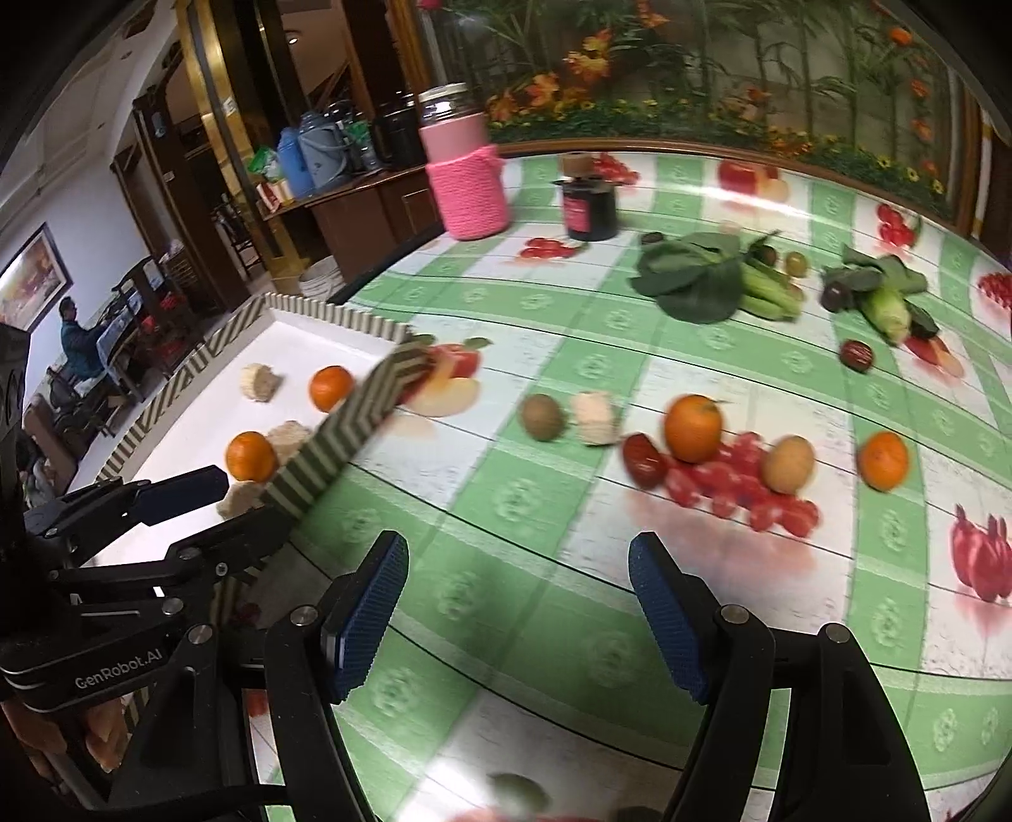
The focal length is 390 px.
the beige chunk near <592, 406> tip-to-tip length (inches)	1
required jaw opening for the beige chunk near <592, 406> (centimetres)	2
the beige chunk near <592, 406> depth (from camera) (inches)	7
